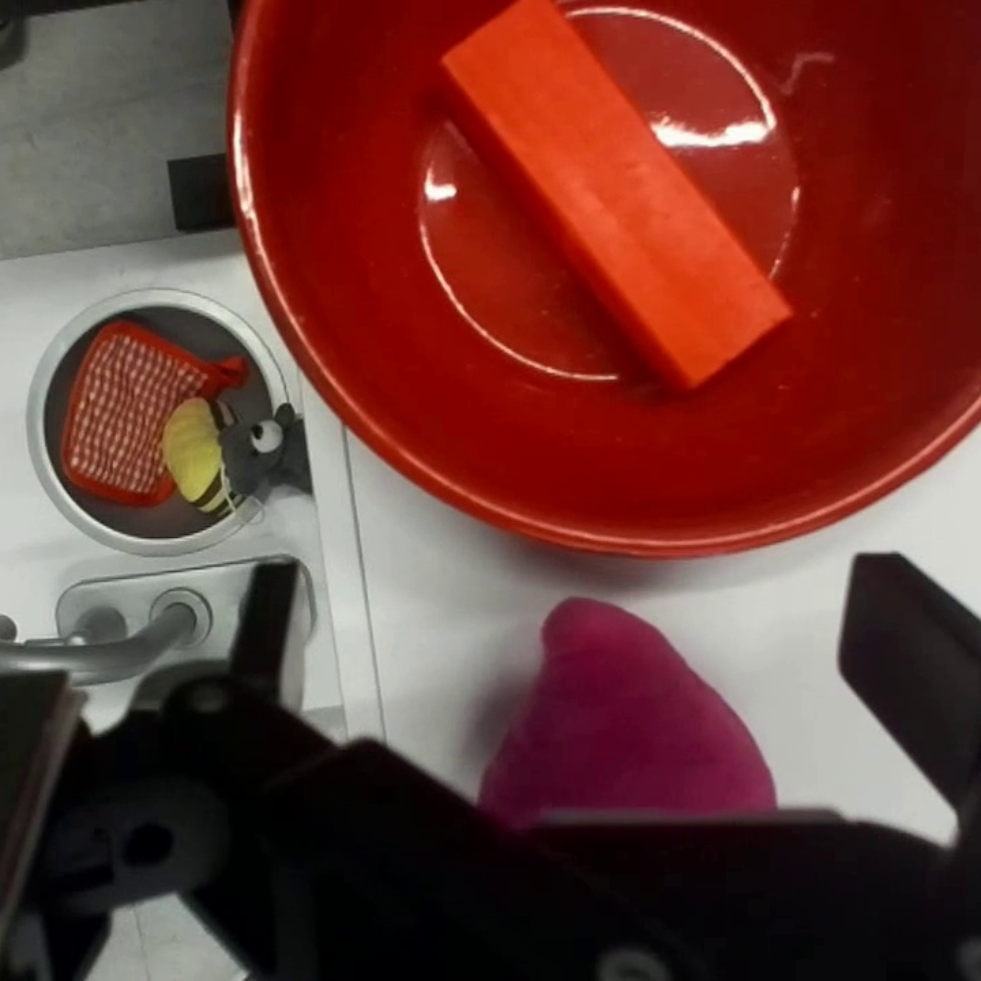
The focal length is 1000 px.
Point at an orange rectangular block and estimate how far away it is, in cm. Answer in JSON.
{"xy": [553, 124], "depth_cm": 21.5}
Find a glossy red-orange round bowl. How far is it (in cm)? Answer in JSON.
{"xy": [880, 127], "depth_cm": 21.9}
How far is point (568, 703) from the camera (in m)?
0.206
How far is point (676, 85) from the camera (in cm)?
23.1
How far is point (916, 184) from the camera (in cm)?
21.3
